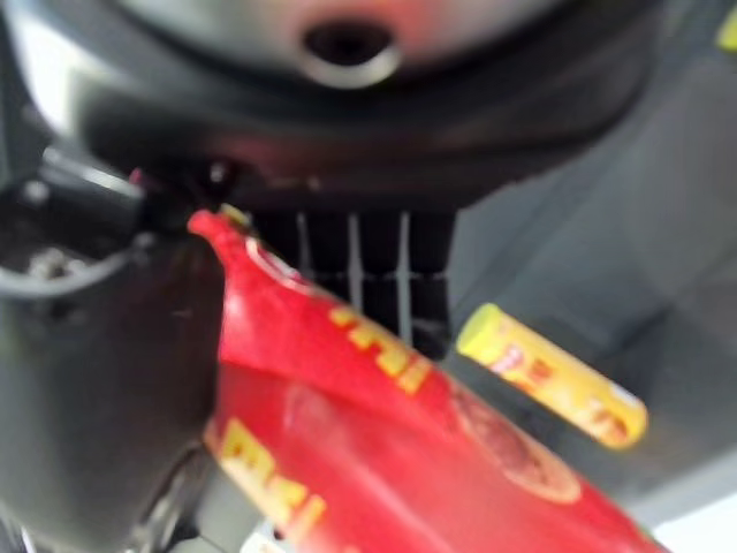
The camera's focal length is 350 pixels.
Q: Distance of the surface at (265, 297) from the lens?
A: about 9.0 cm
Q: If I'm looking through this camera, how far away is the surface at (603, 309)?
A: about 47.3 cm
Q: Tell me the distance from the camera to the surface at (517, 37).
A: about 4.7 cm
Q: Give me the range from the camera to the surface at (312, 317).
A: about 8.7 cm
Q: what depth is the surface at (618, 264) at
A: about 44.2 cm
Q: Of the surface at (286, 176) and the surface at (382, 272), which is a longer way from the camera?
A: the surface at (382, 272)
